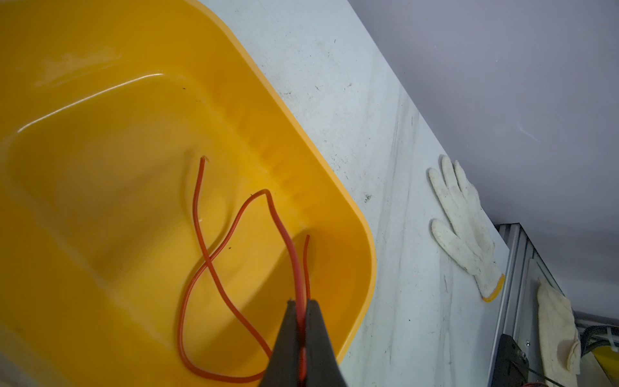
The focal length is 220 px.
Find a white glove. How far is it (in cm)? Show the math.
Position in the image: (462, 228)
Edges: (439, 173), (489, 301)
Size in the image = √((489 − 439)² + (301 − 173)²) = 137 px
Actual size ≈ 20.0 cm
Distance = focal length × actual size ÷ size in the image = 220 × 20.0 ÷ 137 = 32.1 cm
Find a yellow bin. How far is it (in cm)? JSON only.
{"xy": [301, 134], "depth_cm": 15.4}
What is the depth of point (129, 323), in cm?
13.6
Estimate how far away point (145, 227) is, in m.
0.153
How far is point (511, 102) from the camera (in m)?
0.335
